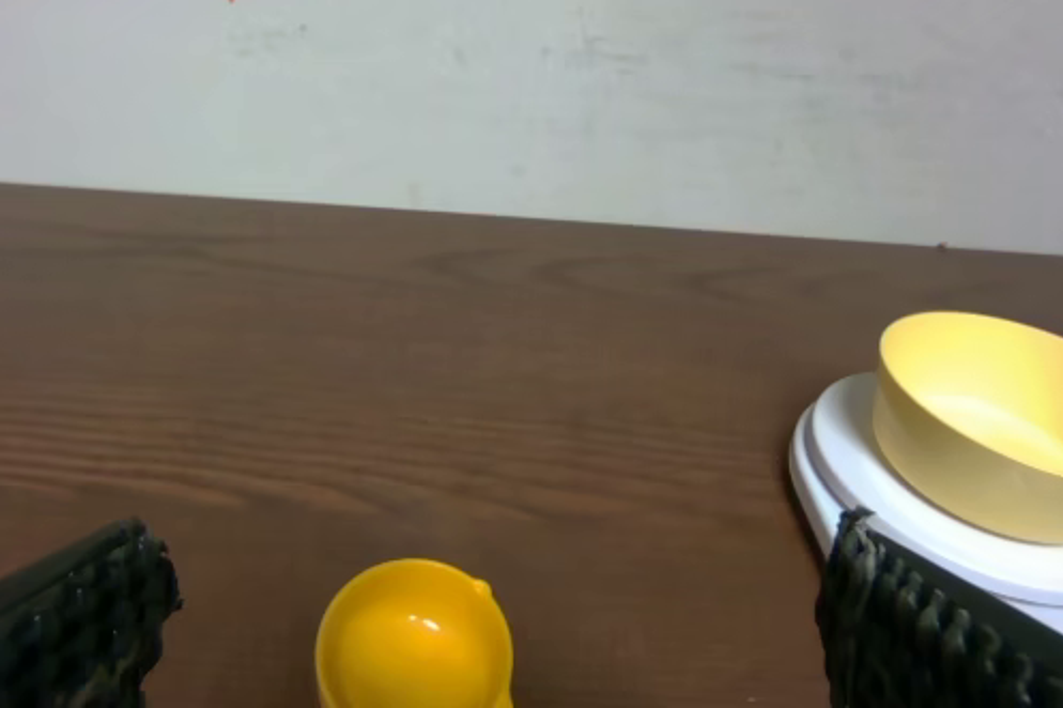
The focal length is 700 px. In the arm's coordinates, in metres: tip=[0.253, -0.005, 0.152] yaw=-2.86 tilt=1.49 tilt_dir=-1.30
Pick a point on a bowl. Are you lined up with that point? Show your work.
Bowl: at (1025, 431)
Spot straight below the gripper: below the picture
Error right in the picture ≈ 0.260 m
Error up in the picture ≈ 0.192 m
Picture right, in the arm's axes = (cos(yaw), sin(yaw)) = (cos(-2.86), sin(-2.86)) = (-0.961, -0.278)
Picture up, in the arm's axes = (-sin(yaw), cos(yaw)) = (0.278, -0.961)
Move = error right * picture right + error up * picture up = 0.260 * (-0.961, -0.278) + 0.192 * (0.278, -0.961) = (-0.196, -0.257) m
Goal = tip + move = (0.253, -0.005) + (-0.196, -0.257) = (0.057, -0.262) m
Length of the move = sqrt((-0.196)^2 + (-0.257)^2) = 0.323 m
Lined up (within 0.02 m)? 0.323 >= 0.02, so no
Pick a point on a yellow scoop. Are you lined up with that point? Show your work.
Yellow scoop: at (413, 640)
Spot straight below the gripper: below the picture
Error right in the picture ≈ -0.020 m
Error up in the picture ≈ 0.089 m
Picture right, in the arm's axes = (cos(yaw), sin(yaw)) = (cos(-2.86), sin(-2.86)) = (-0.961, -0.278)
Picture up, in the arm's axes = (-sin(yaw), cos(yaw)) = (0.278, -0.961)
Move = error right * picture right + error up * picture up = -0.020 * (-0.961, -0.278) + 0.089 * (0.278, -0.961) = (0.044, -0.080) m
Goal = tip + move = (0.253, -0.005) + (0.044, -0.080) = (0.297, -0.085) m
Length of the move = sqrt(0.044^2 + (-0.080)^2) = 0.091 m
Lined up (within 0.02 m)? 0.091 >= 0.02, so no
